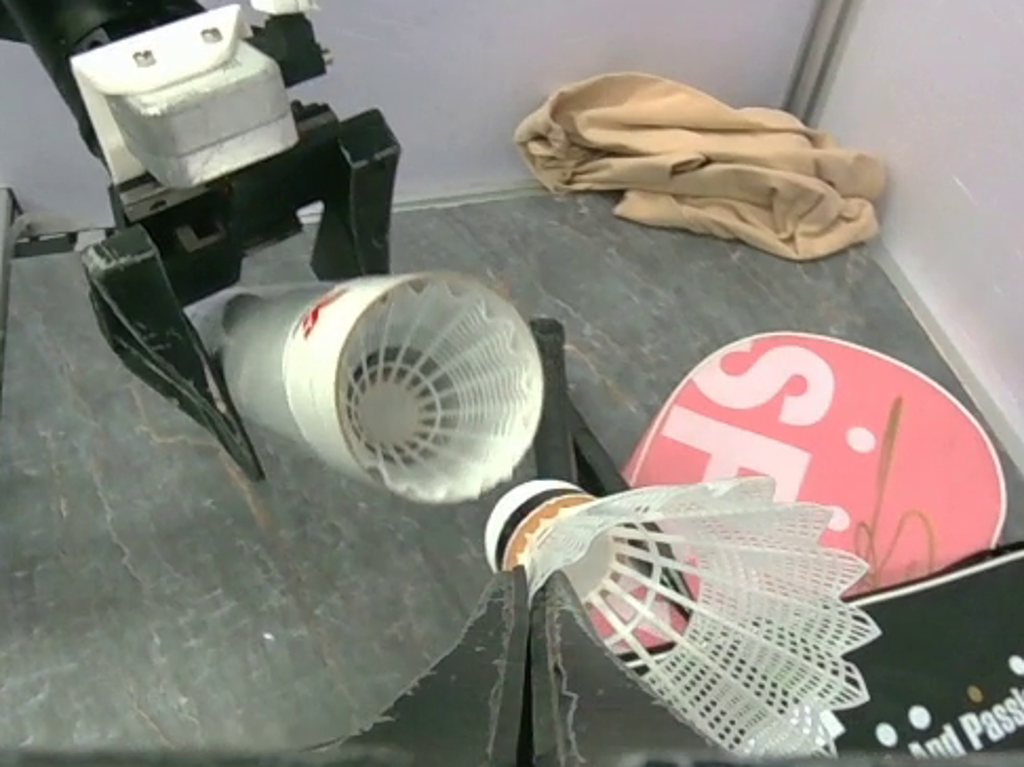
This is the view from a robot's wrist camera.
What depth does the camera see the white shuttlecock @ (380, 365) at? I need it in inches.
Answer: That's 10.8 in.
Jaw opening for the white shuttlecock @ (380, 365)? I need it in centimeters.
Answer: Roughly 5.8 cm.
